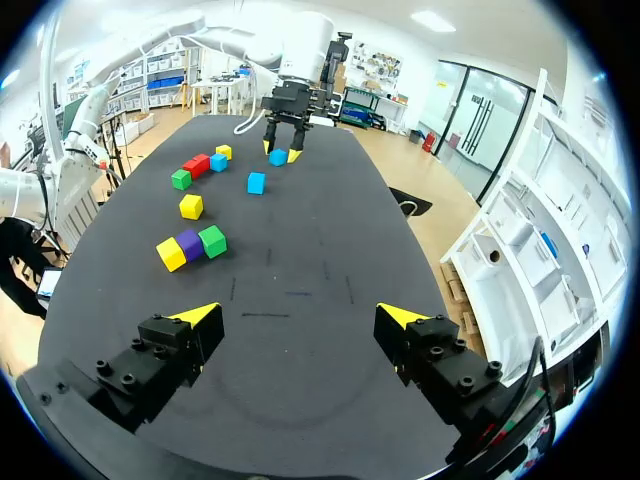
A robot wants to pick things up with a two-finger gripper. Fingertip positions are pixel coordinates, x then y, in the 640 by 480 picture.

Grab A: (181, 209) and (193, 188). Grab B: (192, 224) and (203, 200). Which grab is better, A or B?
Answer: B

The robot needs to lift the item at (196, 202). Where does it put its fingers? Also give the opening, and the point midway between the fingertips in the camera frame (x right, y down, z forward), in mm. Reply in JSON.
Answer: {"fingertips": [[171, 214], [212, 213]], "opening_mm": 80, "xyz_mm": [-196, -32, 324]}

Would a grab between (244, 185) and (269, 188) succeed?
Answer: Yes

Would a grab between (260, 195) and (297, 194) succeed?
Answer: No

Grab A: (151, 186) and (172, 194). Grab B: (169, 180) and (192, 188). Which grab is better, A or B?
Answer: B

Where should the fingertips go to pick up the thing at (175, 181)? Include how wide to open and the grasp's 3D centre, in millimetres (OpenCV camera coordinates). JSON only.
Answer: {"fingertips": [[170, 180], [195, 184]], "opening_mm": 68, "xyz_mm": [-257, -104, 380]}

